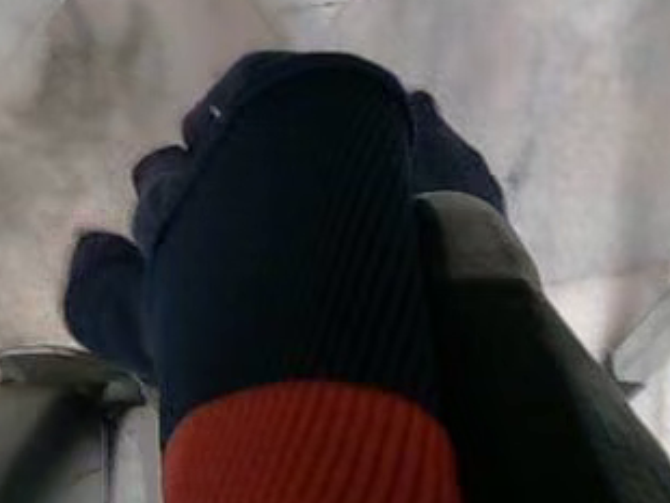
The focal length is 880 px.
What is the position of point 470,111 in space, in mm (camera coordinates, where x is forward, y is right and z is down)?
(657, 99, -104)

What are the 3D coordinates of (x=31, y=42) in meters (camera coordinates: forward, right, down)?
(0.635, -0.229, -0.158)

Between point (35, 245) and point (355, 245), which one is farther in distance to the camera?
point (35, 245)

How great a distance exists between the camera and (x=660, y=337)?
1.906 feet

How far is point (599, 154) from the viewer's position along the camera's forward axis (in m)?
0.663

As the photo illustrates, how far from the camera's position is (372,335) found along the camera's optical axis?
69 mm

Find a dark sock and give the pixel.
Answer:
(299,342)

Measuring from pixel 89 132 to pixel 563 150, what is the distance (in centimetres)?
35.2

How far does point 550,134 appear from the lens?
0.661 meters

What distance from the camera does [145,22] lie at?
2.095ft

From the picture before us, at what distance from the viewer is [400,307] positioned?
0.072m

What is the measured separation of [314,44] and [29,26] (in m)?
0.216

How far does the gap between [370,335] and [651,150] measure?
64.2 centimetres

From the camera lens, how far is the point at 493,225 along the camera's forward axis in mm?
90

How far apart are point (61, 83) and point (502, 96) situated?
32.9 cm

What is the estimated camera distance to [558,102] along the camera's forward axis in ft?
2.161
